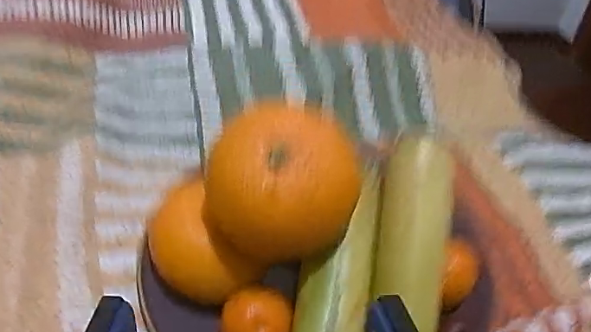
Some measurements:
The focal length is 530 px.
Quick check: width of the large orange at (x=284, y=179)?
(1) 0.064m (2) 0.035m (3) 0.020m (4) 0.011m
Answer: 1
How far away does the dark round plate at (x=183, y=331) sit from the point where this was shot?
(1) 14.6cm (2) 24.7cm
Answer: 2
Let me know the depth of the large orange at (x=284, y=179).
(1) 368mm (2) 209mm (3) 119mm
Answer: 2
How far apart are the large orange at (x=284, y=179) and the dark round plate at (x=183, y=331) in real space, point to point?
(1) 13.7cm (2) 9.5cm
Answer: 2
